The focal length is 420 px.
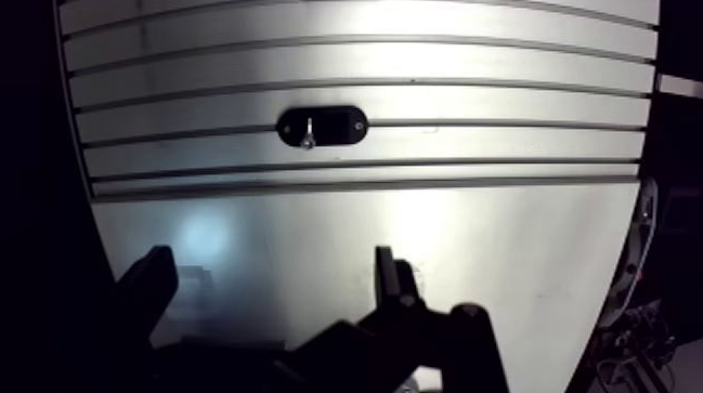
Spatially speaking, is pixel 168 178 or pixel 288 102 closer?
pixel 288 102

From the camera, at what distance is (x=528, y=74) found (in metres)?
0.46

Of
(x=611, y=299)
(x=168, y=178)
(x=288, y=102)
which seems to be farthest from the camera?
(x=611, y=299)

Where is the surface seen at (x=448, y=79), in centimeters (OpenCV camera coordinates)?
(11.5, -13.8, 46.7)

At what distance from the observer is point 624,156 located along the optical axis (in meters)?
0.51

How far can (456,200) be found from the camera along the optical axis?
0.52 meters

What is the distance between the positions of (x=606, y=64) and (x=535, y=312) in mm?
393

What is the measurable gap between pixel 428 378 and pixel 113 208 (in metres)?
0.56

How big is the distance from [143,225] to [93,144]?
133mm

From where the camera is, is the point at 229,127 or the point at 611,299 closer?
the point at 229,127

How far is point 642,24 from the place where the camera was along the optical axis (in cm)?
43.0

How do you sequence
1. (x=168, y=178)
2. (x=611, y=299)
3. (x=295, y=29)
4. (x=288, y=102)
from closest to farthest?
(x=295, y=29) < (x=288, y=102) < (x=168, y=178) < (x=611, y=299)

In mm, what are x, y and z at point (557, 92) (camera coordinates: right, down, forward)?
(261, -133, 469)

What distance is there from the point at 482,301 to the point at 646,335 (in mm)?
1854

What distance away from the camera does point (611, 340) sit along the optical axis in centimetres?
177.9

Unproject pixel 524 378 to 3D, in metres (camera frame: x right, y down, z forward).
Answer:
(0.325, 0.338, 0.673)

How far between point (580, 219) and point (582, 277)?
112mm

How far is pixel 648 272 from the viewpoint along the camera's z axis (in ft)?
5.97

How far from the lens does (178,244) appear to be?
1.736 feet

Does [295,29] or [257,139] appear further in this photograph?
[257,139]

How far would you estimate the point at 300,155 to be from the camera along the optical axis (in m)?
0.50

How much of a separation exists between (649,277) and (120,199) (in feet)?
7.93

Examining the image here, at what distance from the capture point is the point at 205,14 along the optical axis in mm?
419
